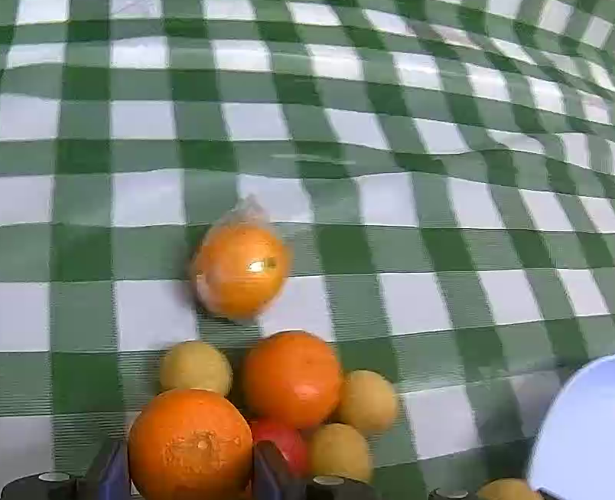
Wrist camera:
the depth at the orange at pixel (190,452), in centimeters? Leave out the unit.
13.4
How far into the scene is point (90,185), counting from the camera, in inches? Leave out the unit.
9.8
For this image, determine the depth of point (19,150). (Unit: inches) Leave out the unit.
9.8
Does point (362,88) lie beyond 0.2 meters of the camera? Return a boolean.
true
